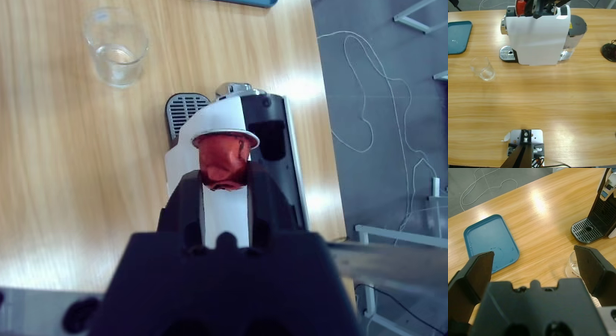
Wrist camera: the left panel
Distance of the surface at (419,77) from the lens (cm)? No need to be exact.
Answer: Approx. 232 centimeters
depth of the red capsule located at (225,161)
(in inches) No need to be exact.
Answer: Approx. 4 inches
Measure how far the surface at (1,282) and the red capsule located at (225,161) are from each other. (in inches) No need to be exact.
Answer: Approx. 14 inches
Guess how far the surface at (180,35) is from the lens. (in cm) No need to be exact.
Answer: Approx. 41 centimeters
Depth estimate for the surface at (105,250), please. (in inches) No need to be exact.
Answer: Approx. 13 inches
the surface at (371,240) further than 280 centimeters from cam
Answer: No
